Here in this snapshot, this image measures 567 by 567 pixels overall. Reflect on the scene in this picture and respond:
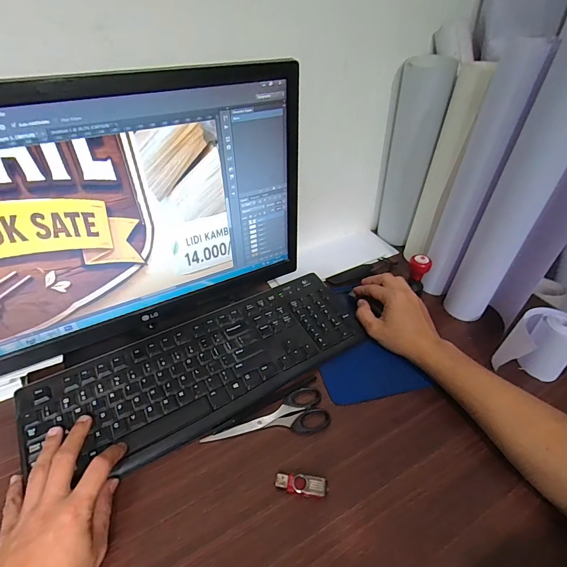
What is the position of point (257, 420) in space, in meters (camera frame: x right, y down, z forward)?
(-0.032, 0.167, 0.419)

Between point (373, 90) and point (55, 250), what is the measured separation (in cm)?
53.1

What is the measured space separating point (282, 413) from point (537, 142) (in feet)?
1.470

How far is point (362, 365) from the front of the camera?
483mm

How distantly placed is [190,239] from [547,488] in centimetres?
46.6

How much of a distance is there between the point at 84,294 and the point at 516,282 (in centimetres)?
58.3

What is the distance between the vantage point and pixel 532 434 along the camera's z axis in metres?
0.364

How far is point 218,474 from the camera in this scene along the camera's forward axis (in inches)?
14.77

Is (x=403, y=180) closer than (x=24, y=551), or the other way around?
(x=24, y=551)

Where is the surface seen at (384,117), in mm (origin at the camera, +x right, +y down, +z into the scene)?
(174, -285, 592)

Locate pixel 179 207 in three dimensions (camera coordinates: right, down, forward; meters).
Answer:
(-0.116, -0.085, 0.382)

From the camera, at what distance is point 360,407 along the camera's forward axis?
0.442m

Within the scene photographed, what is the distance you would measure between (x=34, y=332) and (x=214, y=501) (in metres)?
0.264

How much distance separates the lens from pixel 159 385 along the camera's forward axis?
0.427m

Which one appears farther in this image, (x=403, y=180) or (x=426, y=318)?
(x=403, y=180)

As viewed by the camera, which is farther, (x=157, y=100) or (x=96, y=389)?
(x=96, y=389)

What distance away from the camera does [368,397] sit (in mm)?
454

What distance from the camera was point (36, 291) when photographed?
0.353m

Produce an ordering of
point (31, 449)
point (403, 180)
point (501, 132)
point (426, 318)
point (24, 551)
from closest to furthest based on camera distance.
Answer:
point (24, 551) < point (31, 449) < point (501, 132) < point (426, 318) < point (403, 180)

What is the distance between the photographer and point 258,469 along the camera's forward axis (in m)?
0.378

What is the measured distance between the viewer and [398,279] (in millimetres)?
526

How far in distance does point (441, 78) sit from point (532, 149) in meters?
0.172

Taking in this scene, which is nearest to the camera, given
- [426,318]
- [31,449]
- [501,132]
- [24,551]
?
[24,551]
